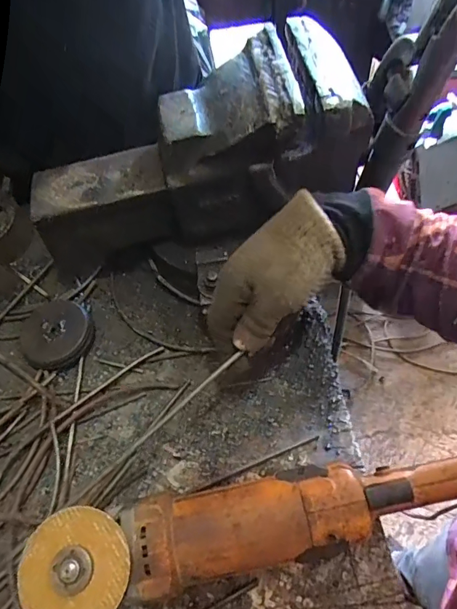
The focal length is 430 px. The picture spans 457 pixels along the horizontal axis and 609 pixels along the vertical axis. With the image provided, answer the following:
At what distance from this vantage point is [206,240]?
458 millimetres

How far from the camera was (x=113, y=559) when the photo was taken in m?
0.301

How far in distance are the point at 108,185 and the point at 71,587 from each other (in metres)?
0.332

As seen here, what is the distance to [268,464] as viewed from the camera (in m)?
0.403

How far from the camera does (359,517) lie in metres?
0.320

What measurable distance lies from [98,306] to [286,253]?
0.276 metres

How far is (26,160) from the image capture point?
54.0 cm

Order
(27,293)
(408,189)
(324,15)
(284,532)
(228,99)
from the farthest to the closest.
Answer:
(408,189), (324,15), (27,293), (228,99), (284,532)

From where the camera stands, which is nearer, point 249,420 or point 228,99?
point 228,99

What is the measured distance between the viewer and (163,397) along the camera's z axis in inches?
17.68

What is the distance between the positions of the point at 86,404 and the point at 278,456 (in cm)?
20.0

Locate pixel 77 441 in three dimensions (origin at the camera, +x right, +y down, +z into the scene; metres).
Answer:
(-0.152, 0.138, 0.433)

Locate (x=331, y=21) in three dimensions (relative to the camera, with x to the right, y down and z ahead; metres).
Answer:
(0.223, -0.612, 0.932)

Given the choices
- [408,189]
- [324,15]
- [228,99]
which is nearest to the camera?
[228,99]

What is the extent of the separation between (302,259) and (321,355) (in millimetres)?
150

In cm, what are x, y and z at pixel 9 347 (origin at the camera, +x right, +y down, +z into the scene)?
(-24.9, 4.9, 49.1)

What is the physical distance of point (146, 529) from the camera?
12.66 inches

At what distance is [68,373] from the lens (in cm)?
47.7

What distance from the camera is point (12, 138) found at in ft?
1.729

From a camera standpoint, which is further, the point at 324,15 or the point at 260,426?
the point at 324,15

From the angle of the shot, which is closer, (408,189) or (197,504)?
(197,504)

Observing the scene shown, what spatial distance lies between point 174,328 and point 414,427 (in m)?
1.023

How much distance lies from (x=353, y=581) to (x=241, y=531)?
11.5 centimetres
